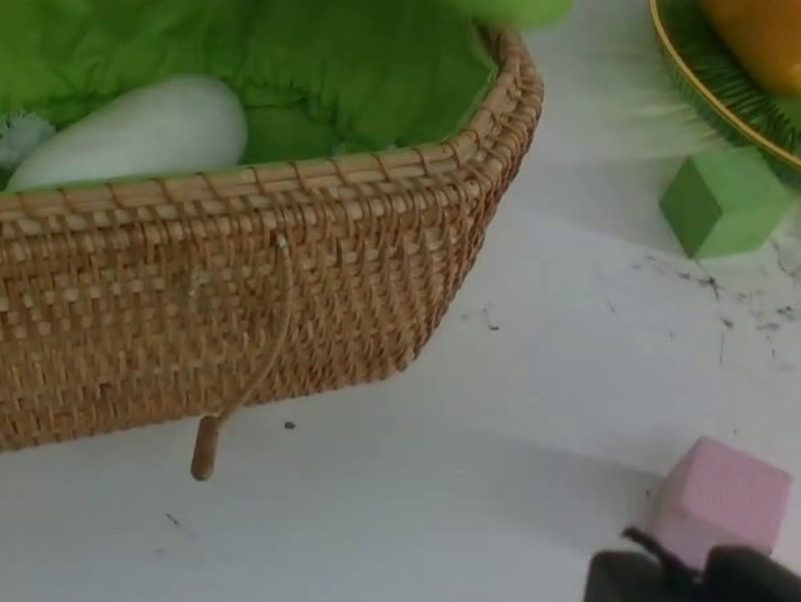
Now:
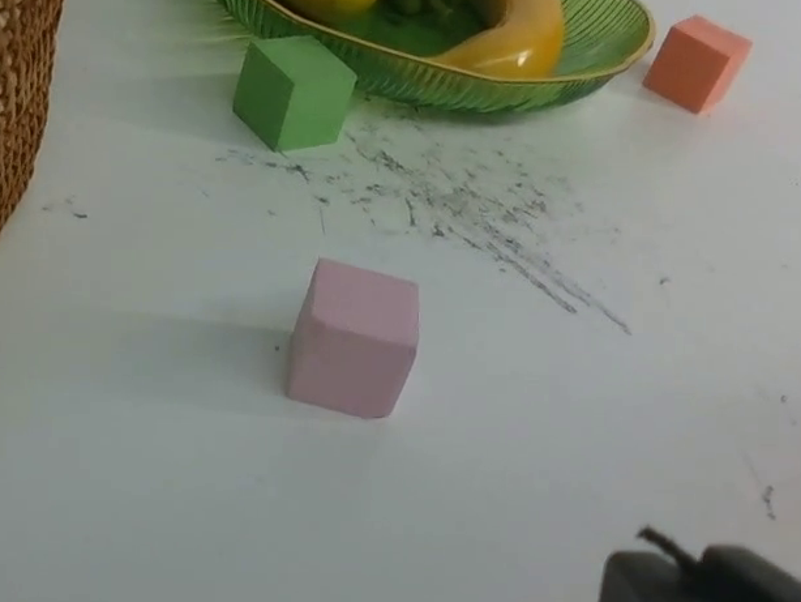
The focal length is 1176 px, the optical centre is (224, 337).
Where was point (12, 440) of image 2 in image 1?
[409, 560]
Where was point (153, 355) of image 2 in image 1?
[536, 491]
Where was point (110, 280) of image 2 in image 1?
[510, 405]
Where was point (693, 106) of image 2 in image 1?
out of view
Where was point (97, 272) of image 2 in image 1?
[500, 396]
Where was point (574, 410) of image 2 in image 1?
out of view
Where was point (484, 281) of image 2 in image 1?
out of view
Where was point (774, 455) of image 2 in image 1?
out of view
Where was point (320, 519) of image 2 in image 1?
out of view
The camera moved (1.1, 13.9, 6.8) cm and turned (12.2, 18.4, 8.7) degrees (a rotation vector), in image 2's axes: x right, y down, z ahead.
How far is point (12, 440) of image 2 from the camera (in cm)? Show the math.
In image 1: (409, 560)
Lens distortion: small
Corrected for the turn = (409, 560) rotated by (-12.2, -18.4, -8.7) degrees = (82, 831)
Shift in y = 831 - 440 = 391 px
Pixels from centre = 831 - 337 = 494 px
Depth = (focal length · move down - pixels from centre · move ahead) / shift = (1176 · 13.9 - 494 · 6.8) / 391 = (16346.4 - 3359.2) / 391 = 12987.2 / 391 = 33.2 cm
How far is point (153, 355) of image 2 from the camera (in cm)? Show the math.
In image 1: (536, 491)
Lens distortion: small
Corrected for the turn = (536, 491) rotated by (-12.2, -18.4, -8.7) degrees = (196, 726)
Shift in y = 726 - 355 = 371 px
Pixels from centre = 726 - 337 = 389 px
Depth = (focal length · move down - pixels from centre · move ahead) / shift = (1176 · 13.9 - 389 · 6.8) / 371 = (16346.4 - 2645.2) / 371 = 13701.2 / 371 = 36.9 cm
